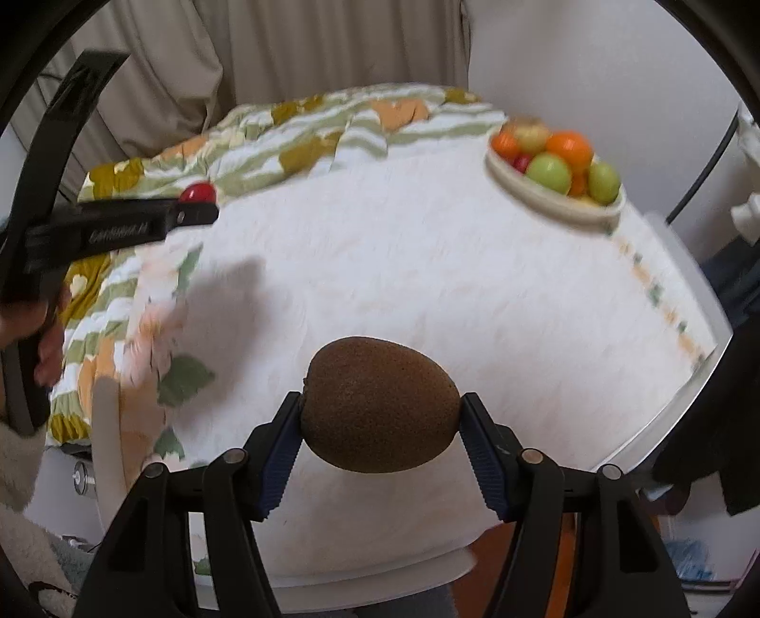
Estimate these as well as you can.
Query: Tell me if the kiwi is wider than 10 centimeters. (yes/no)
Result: no
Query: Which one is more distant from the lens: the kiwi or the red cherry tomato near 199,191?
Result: the red cherry tomato
